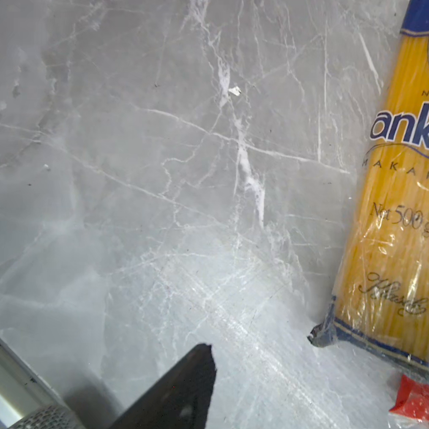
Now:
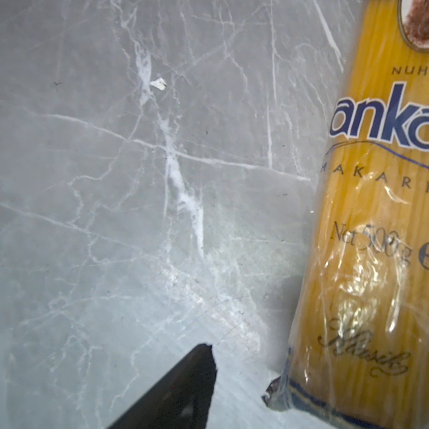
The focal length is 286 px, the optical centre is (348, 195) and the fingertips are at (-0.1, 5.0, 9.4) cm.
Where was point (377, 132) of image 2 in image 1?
[409, 138]
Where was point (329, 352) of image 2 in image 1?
[367, 297]
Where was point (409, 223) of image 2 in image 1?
out of view
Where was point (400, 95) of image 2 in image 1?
[427, 111]
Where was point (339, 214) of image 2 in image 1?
[377, 197]
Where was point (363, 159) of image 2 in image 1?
[397, 157]
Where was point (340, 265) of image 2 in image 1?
[377, 234]
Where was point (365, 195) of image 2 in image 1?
[398, 183]
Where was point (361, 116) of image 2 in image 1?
[397, 125]
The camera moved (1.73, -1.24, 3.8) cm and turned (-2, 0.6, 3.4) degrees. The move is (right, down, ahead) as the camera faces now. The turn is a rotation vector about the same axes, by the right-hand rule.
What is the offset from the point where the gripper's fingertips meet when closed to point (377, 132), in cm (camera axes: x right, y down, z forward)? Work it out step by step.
Match in image 1: (409, 138)
Lens distortion: small
With the camera's turn undone = (409, 138) rotated by (2, -0.6, -3.4) degrees = (403, 124)
Disparity in x = 403 - 377 = 26 px
Pixels from centre = 403 - 348 = 55 px
Depth = (focal length * move right - pixels from centre * move ahead) / disparity = (286 * 1.73 - 55 * 3.8) / 26 = (494.78 - 209) / 26 = 285.78 / 26 = 11.0 cm
Right of the camera = (x - centre x) * depth / focal length = (377 - 348) * 11.0 / 286 = 1.1 cm
Down from the camera = (y - centre y) * depth / focal length = (132 - 195) * 11.0 / 286 = -2.4 cm
From the fingertips = (right, down, depth) - fingertips = (1.1, -2.4, 11.0) - (-0.1, 5.0, 9.4) = (1.2, -7.4, 1.6) cm
Between the fingers? no
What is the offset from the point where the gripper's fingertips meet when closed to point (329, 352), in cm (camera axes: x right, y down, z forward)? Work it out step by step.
Match in image 1: (367, 297)
Lens distortion: small
With the camera's turn undone = (367, 297) rotated by (2, -0.6, -3.4) degrees = (369, 285)
Disparity in y = 285 - 352 = -67 px
Pixels from centre = 285 - 195 = 90 px
Depth = (focal length * move down - pixels from centre * move ahead) / disparity = (286 * (-1.24) - 90 * 3.8) / (-67) = (-354.64 - 342) / (-67) = -696.64 / (-67) = 10.4 cm
Right of the camera: about -0.7 cm
Down from the camera: about 5.4 cm
From the fingertips = (right, down, depth) - fingertips = (-0.7, 5.4, 10.4) - (-0.1, 5.0, 9.4) = (-0.6, 0.4, 1.0) cm
Between the fingers? maybe
